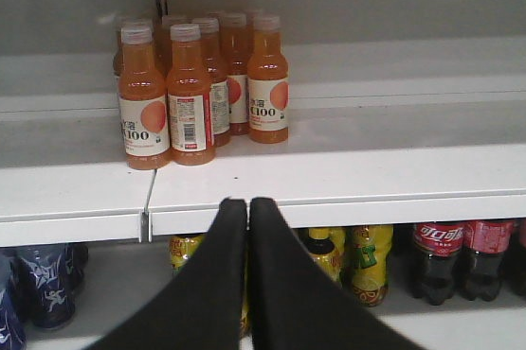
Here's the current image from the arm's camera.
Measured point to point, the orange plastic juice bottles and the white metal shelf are 31.7 centimetres apart.
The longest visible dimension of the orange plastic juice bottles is 20.3 centimetres.
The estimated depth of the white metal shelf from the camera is 60.5 centimetres.
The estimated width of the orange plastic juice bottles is 6.3 centimetres.
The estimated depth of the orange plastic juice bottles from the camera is 63.0 centimetres.
